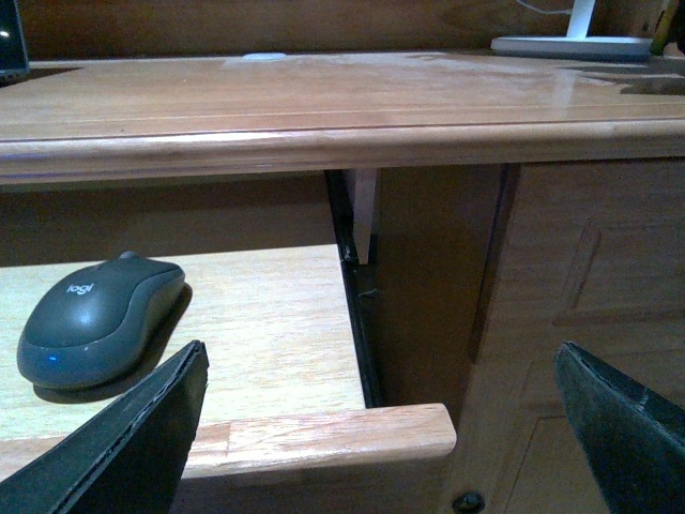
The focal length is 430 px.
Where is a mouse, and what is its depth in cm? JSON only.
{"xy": [87, 334], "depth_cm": 18.3}
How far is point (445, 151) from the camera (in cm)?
26.8
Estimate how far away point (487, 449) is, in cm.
47.5
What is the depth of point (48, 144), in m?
0.249
